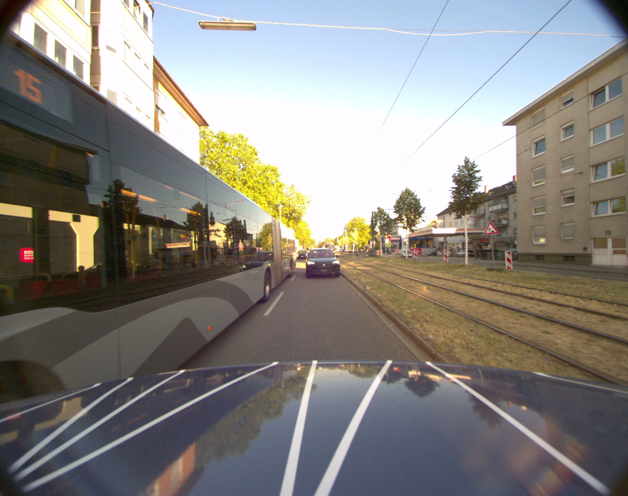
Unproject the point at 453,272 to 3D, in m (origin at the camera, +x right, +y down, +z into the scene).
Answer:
(8.73, 1.40, 13.96)

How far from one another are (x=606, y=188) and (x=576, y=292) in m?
15.3

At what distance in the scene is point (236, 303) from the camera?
4.22 meters

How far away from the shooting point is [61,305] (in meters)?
2.79

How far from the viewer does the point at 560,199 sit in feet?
60.7

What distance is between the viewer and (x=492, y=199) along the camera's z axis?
44.6 m

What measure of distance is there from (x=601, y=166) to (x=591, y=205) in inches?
120

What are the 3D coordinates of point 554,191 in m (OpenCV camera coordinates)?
(20.47, -5.00, 18.86)

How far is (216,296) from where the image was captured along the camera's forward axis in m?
3.42

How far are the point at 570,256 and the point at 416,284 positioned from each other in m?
18.5

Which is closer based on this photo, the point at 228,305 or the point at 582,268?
the point at 228,305

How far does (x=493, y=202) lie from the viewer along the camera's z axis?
4324 cm

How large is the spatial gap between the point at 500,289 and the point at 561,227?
56.4ft

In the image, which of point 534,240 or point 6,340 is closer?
point 6,340

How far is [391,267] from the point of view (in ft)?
61.6

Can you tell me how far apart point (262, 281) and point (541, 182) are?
29.8 metres

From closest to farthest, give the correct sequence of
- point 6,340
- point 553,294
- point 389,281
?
point 6,340 → point 553,294 → point 389,281

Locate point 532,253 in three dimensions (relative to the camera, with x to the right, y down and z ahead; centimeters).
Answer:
(2054, 25, 2088)

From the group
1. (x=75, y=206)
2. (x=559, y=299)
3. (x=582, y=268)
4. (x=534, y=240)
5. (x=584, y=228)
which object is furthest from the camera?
(x=534, y=240)

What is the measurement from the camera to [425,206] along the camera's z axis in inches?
956

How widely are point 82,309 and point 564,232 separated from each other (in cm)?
2789

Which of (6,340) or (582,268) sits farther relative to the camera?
(582,268)

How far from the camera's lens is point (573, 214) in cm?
1750
